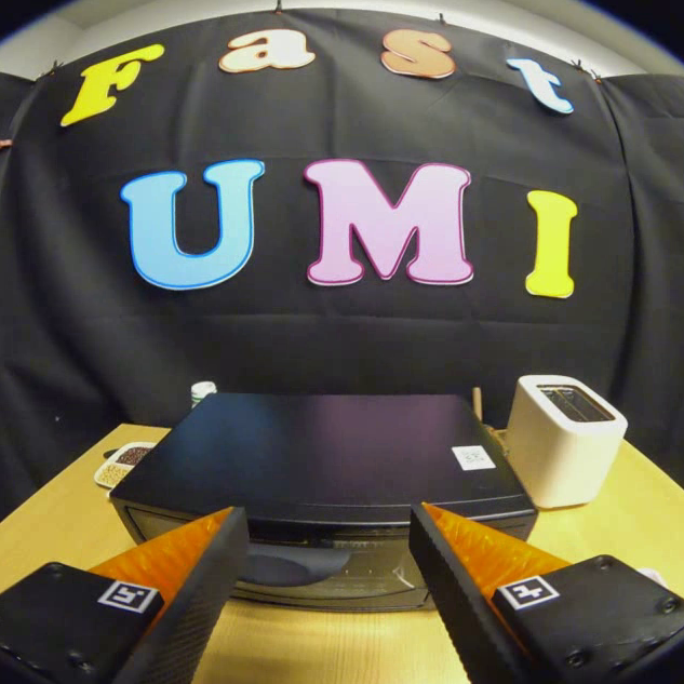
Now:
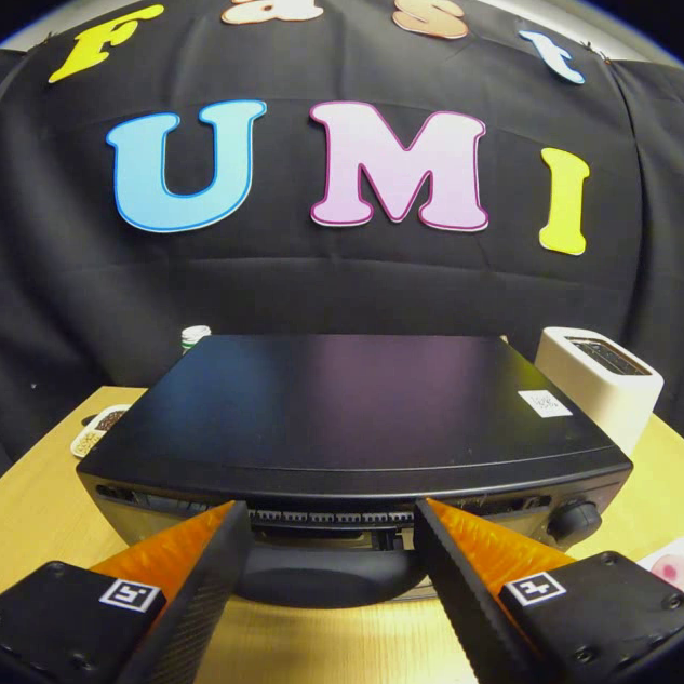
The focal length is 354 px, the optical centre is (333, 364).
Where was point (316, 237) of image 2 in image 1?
[313, 295]
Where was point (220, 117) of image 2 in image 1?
[223, 178]
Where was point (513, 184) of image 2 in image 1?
[499, 232]
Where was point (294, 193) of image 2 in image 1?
[292, 253]
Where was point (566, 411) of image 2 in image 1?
[491, 464]
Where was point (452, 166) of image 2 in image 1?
[437, 221]
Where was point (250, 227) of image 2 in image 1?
[253, 286]
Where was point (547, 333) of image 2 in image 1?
[521, 382]
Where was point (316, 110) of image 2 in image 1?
[309, 170]
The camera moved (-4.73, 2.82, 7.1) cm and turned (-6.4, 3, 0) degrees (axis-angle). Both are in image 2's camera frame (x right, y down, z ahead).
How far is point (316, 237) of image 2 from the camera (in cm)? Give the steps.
Same point in image 1: (313, 295)
Lens distortion: too large to triangulate
Depth ~ 62.0 cm
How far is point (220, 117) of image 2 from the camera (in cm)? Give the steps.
Same point in image 1: (223, 178)
Lens distortion: too large to triangulate
Depth ~ 48.7 cm
